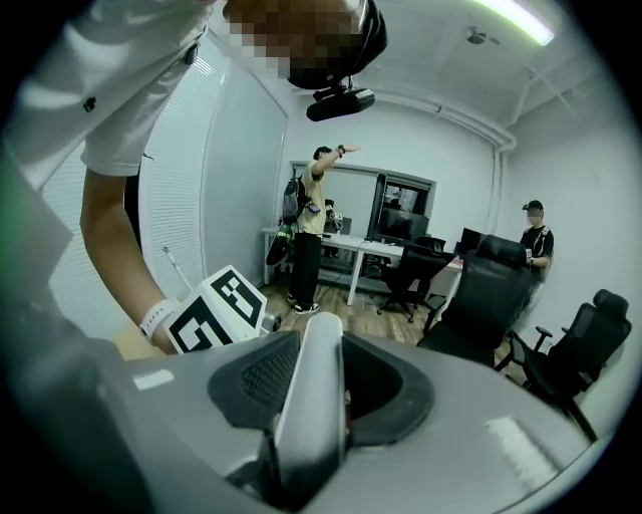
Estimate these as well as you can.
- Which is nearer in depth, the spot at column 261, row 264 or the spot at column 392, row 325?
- the spot at column 392, row 325
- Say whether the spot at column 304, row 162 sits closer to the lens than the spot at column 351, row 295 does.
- no
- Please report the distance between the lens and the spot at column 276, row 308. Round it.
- approx. 1.6 m
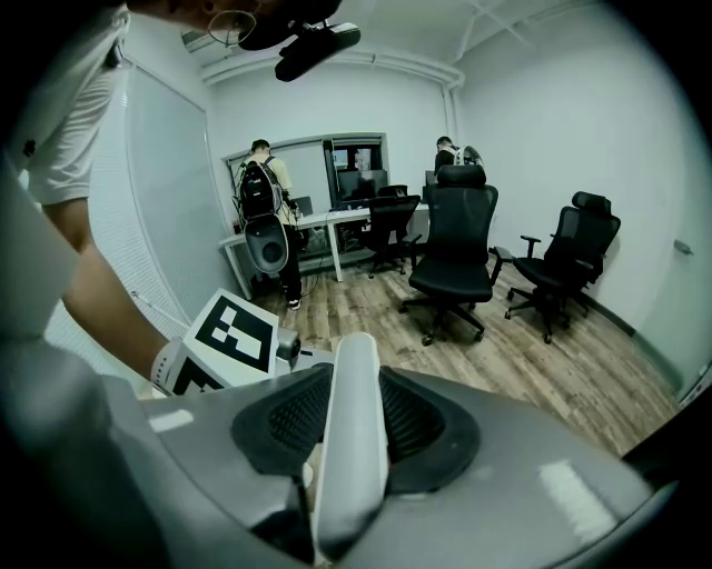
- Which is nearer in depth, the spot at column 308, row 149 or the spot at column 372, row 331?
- the spot at column 372, row 331
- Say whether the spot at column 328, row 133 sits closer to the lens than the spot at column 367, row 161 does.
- yes
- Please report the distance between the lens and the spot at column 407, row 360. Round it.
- approx. 1.0 m
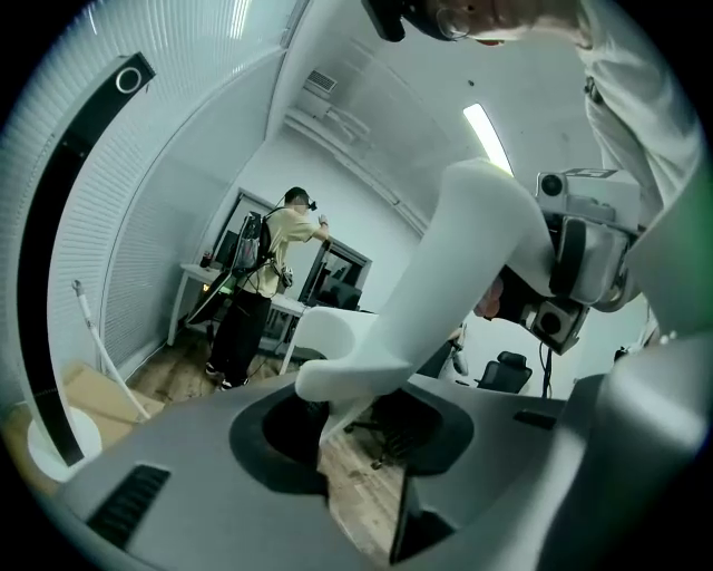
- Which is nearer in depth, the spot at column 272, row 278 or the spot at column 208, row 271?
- the spot at column 272, row 278
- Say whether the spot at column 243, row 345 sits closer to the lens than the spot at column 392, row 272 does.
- yes
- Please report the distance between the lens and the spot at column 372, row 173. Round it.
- approx. 2.3 m
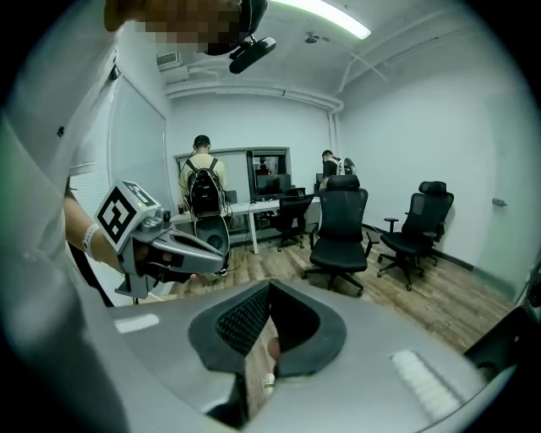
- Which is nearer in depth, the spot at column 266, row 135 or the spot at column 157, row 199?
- the spot at column 157, row 199
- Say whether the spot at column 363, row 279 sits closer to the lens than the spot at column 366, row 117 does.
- yes
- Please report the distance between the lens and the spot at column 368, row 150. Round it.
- approx. 2.1 m
